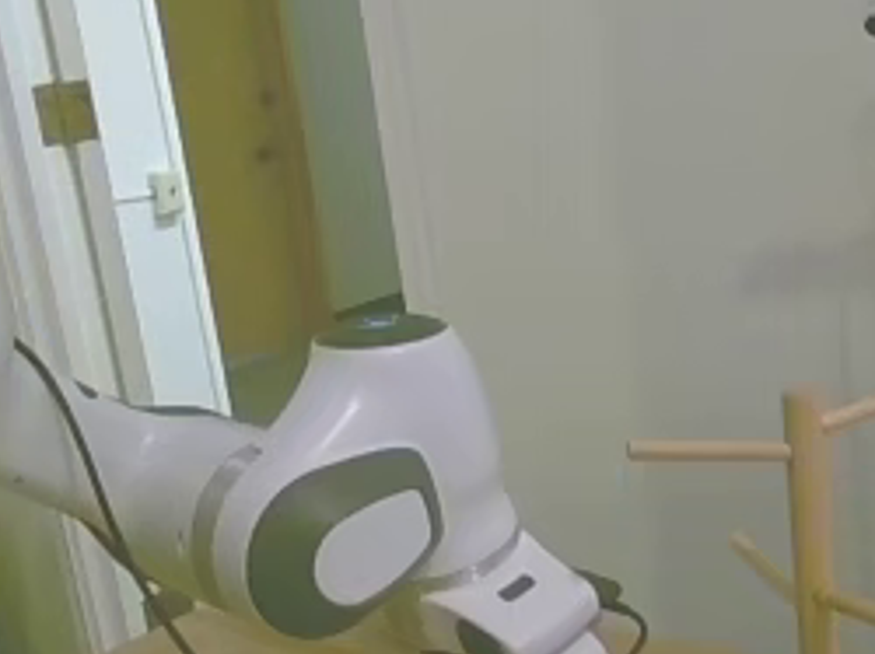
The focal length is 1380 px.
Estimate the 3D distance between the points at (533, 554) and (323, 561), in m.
0.15
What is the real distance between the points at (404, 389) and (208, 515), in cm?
11.2
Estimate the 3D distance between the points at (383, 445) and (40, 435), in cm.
16.4
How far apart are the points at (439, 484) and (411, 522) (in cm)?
3.6
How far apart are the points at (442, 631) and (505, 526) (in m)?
0.07
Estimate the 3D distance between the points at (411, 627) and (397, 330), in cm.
16.5
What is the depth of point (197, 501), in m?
0.67
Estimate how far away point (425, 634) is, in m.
0.74
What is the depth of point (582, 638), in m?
0.72
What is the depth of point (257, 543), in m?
0.63
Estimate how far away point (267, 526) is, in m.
0.63
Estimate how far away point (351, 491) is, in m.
0.65
